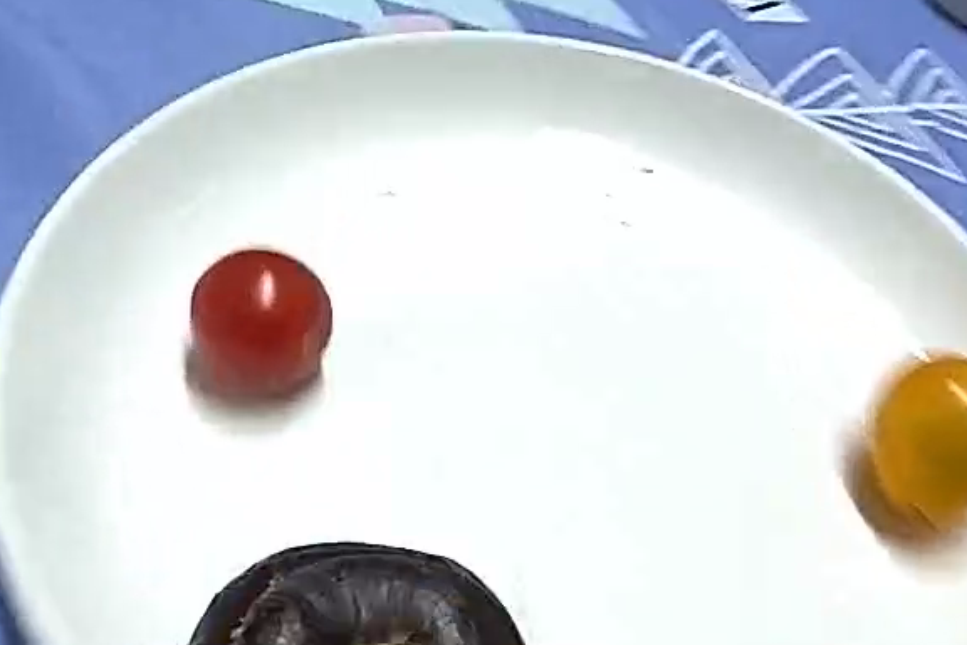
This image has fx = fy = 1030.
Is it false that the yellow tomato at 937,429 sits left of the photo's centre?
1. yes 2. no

1

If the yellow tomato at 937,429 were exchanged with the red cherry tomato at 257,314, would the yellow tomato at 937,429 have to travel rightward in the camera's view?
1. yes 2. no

2

